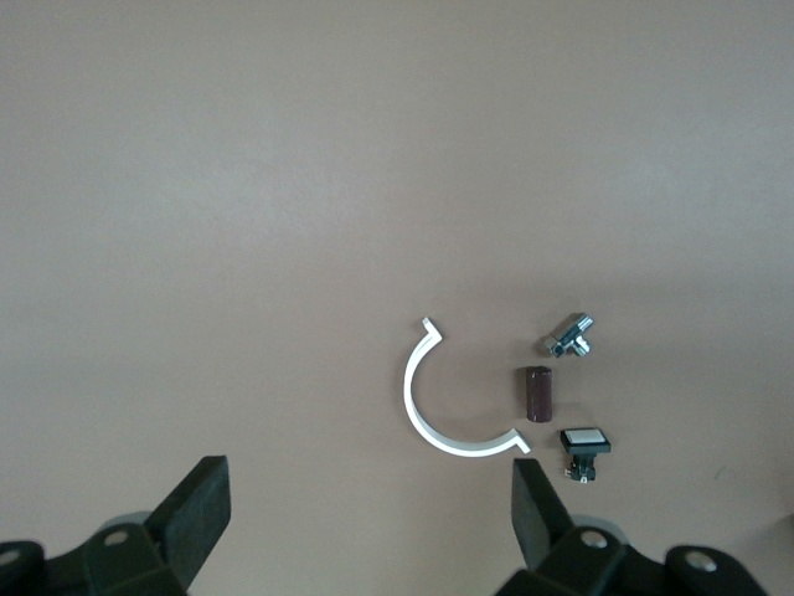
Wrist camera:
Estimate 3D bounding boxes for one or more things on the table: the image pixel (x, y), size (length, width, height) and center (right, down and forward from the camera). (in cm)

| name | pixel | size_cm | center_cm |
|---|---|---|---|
| silver metal fitting | [570, 337] | [4.9, 4.8, 2.0] | [19.8, 4.2, 55.7] |
| dark brown cylinder | [539, 379] | [6.1, 2.5, 2.5] | [16.6, 11.1, 56.6] |
| black plastic part | [581, 468] | [6.6, 5.2, 3.3] | [22.3, 18.8, 57.1] |

